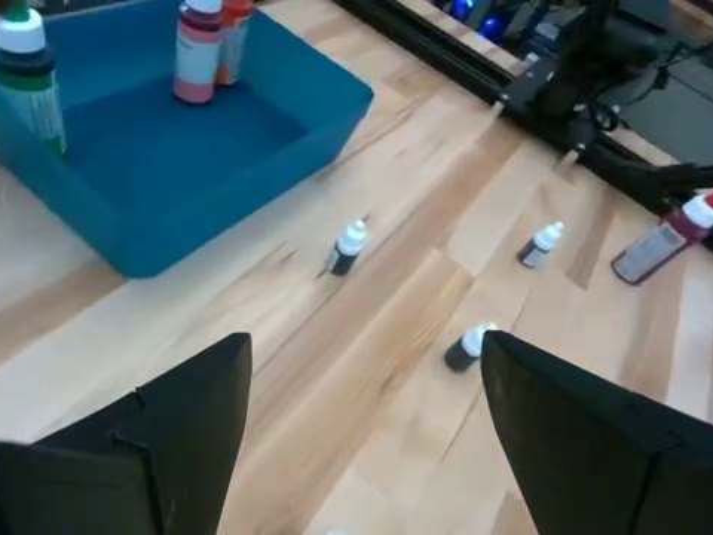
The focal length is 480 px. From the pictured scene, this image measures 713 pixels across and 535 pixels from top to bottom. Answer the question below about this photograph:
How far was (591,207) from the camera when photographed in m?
0.562

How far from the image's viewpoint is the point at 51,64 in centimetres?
28.5

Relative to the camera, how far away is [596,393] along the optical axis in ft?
0.248

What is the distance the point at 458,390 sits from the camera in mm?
337

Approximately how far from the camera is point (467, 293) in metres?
0.400

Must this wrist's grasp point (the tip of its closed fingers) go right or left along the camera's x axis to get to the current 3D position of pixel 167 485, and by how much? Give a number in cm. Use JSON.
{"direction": "left", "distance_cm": 2.9}

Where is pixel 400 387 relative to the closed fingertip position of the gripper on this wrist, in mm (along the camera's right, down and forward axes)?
(25, 59, 212)

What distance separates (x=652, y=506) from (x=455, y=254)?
37.1cm

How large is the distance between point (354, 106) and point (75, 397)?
1.024ft

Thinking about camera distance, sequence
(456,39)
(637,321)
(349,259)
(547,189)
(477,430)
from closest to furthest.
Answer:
(477,430) → (349,259) → (637,321) → (547,189) → (456,39)

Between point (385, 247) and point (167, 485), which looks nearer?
point (167, 485)

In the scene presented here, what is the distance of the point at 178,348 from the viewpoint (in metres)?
0.283

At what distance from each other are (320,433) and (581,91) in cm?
51.3

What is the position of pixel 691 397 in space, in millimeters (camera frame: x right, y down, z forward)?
(281, 110, 418)

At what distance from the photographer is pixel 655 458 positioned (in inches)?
2.32

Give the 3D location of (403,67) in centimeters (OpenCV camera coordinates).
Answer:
(5.8, -25.4, 61.8)

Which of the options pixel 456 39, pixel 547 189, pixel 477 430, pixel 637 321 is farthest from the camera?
pixel 456 39

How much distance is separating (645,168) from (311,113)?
41.5 cm

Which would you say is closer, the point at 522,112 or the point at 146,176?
the point at 146,176

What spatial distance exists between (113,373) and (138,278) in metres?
0.066

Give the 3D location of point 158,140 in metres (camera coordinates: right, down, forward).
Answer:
(-0.162, -0.104, 0.383)

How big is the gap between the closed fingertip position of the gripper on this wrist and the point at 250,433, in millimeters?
185

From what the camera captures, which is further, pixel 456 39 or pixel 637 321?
pixel 456 39

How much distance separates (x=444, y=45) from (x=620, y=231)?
13.32 inches

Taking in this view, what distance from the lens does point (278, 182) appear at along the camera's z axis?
356 mm

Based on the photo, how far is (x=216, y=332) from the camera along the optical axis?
297 mm

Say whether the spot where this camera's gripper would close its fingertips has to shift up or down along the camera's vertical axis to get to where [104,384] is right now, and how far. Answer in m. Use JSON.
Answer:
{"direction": "down", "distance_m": 0.044}
